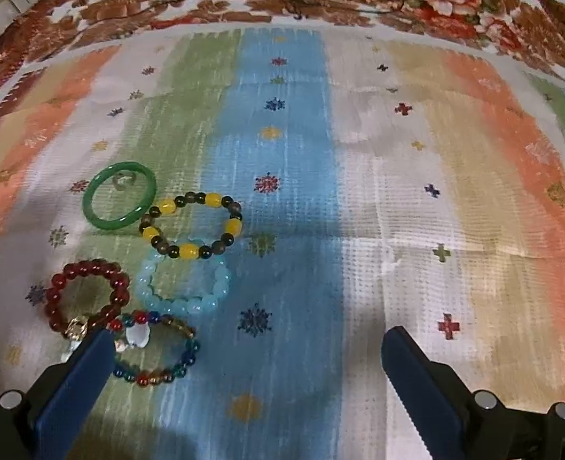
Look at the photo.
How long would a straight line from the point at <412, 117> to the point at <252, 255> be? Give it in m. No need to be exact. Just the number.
0.24

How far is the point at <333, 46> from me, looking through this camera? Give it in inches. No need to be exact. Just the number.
17

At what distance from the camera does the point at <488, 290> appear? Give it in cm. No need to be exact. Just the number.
22

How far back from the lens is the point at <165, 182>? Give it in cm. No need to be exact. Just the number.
29

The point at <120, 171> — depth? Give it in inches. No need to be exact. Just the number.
12

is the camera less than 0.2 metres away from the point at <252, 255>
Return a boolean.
false

